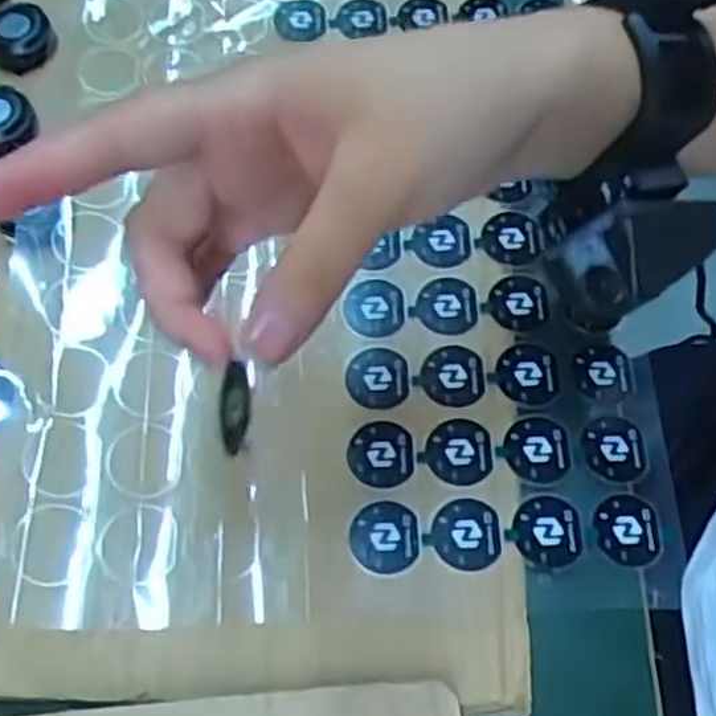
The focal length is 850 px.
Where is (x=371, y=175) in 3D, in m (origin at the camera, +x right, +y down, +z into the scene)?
(0.003, -0.043, 0.199)

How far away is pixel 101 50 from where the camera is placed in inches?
14.47

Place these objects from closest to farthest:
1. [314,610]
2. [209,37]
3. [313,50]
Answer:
[313,50]
[314,610]
[209,37]

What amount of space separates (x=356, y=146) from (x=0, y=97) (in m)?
0.231

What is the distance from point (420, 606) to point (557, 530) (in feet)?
0.175

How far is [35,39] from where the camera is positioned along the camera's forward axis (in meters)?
0.373

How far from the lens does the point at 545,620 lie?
0.277m

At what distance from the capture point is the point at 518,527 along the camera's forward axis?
286 millimetres

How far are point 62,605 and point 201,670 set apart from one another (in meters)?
0.050

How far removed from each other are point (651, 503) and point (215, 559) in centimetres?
15.1

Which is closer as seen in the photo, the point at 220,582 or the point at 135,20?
the point at 220,582

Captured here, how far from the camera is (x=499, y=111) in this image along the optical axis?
0.691 ft

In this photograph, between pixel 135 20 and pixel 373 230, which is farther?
pixel 135 20

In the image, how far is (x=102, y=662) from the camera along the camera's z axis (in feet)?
0.887

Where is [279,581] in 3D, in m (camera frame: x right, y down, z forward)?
(-0.026, 0.074, 0.280)

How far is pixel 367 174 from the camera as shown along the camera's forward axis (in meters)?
0.199

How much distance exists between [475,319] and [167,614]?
15.1 centimetres

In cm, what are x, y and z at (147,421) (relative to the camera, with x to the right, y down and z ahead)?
(-7.5, 2.3, 30.3)

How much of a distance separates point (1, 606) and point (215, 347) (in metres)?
0.131

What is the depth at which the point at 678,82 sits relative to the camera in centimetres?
23.8

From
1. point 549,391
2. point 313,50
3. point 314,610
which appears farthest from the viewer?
point 549,391

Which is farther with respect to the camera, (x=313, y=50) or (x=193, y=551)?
(x=193, y=551)

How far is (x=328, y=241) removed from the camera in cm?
19.8
